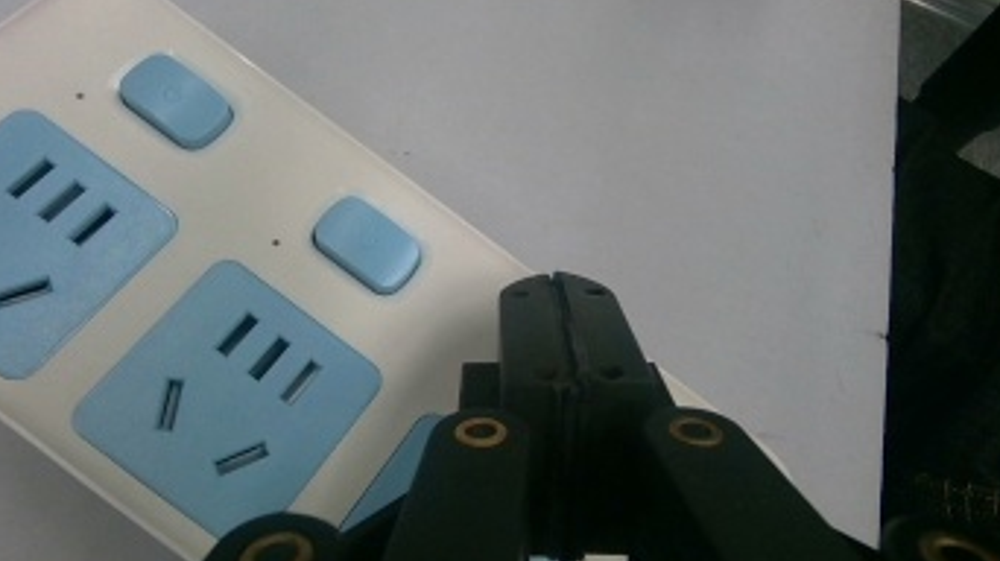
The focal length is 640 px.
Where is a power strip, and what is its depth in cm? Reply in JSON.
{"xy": [173, 276], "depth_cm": 10.2}
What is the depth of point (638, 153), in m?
0.16
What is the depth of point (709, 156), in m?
0.17
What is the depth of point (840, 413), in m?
0.15
